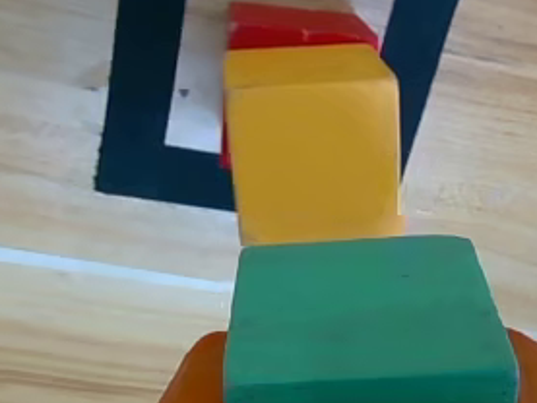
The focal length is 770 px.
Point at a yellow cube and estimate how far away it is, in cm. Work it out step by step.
Location: (309, 109)
Edges: (229, 148), (397, 139)
Apparent size = √((397 − 229)² + (148 − 139)²) = 168 px
Actual size ≈ 3.8 cm
Distance = focal length × actual size / apparent size = 770 × 3.8 / 168 = 17.4 cm
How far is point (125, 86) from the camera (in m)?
0.240
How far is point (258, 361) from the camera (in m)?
0.109
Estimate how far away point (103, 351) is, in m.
0.287
